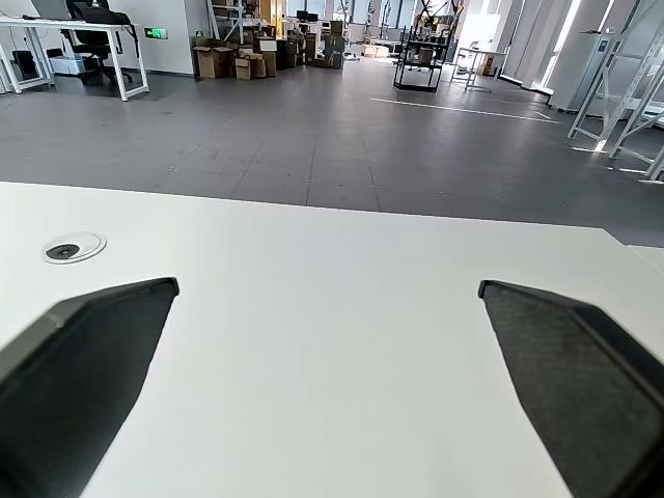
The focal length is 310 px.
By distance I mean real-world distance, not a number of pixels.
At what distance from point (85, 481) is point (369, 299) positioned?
278 millimetres

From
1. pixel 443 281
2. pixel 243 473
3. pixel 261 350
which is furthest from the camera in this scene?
pixel 443 281

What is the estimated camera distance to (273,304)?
1.013 feet

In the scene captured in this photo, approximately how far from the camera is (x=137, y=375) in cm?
8.0

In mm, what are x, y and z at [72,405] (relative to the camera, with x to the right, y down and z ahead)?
(-49, 26, 59)

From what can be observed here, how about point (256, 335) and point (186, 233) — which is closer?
point (256, 335)

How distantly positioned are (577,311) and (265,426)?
21.0 centimetres

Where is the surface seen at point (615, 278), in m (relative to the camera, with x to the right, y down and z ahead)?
(0.355, 0.017, 0.392)

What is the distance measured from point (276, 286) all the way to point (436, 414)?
7.33 inches

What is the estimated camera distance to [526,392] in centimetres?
7.8

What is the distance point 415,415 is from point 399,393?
0.062ft

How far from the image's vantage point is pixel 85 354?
0.063m

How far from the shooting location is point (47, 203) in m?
0.413

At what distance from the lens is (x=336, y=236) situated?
0.409 m

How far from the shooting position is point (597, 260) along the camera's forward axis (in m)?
0.419

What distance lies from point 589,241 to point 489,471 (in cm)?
40.5

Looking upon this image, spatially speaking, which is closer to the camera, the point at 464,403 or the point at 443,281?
the point at 464,403

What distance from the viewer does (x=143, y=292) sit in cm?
8.4

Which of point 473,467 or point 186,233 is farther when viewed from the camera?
point 186,233

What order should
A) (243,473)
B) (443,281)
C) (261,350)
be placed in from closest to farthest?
1. (243,473)
2. (261,350)
3. (443,281)

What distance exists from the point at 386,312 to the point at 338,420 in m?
0.119

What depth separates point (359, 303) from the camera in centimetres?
31.9

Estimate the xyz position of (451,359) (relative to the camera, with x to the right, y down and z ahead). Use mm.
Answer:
(106, 83, 276)
